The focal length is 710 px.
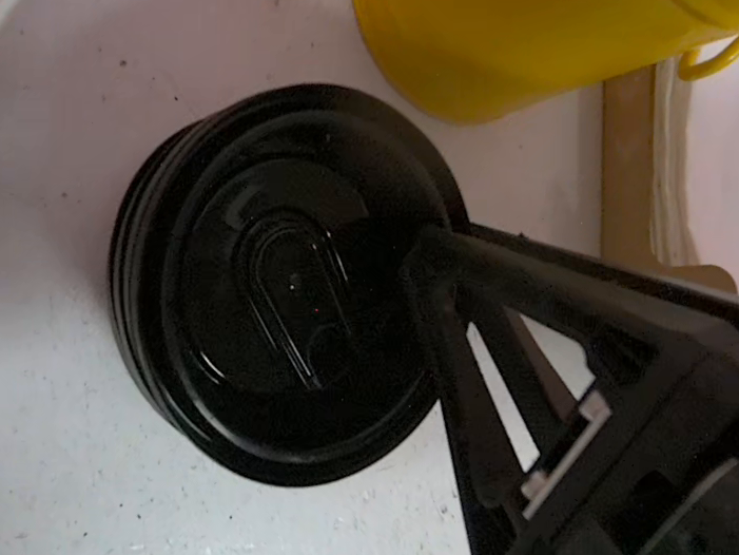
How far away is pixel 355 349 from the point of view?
7.51 inches

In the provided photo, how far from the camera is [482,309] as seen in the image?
0.18 metres

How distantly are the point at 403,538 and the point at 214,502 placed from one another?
7.0 centimetres

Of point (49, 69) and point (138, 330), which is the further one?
point (49, 69)

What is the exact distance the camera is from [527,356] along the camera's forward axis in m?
0.18

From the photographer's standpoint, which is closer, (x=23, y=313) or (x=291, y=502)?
(x=23, y=313)

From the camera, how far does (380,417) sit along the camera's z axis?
0.625 feet

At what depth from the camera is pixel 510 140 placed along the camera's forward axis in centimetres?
27.6

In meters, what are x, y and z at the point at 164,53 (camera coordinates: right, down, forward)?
(-0.061, -0.061, 0.201)

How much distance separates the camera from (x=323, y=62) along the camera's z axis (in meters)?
0.23

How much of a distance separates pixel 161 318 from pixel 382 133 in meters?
0.07

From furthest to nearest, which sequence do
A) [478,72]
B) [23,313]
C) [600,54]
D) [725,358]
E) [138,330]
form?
[478,72] > [600,54] > [23,313] > [138,330] > [725,358]

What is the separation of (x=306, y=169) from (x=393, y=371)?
0.186 ft

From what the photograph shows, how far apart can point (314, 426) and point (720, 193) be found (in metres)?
0.19

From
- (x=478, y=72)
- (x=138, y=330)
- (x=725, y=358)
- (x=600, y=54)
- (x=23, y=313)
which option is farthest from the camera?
(x=478, y=72)

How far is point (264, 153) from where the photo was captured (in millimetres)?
170

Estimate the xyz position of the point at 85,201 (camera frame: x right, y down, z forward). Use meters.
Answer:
(-0.079, -0.020, 0.187)

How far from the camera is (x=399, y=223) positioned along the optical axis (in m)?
0.19

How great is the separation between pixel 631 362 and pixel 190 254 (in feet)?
0.31

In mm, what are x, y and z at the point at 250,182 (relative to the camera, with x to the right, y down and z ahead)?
(-30, -22, 170)

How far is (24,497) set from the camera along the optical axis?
0.17m

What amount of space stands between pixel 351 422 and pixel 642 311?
7.8 centimetres

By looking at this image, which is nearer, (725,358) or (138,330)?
(725,358)
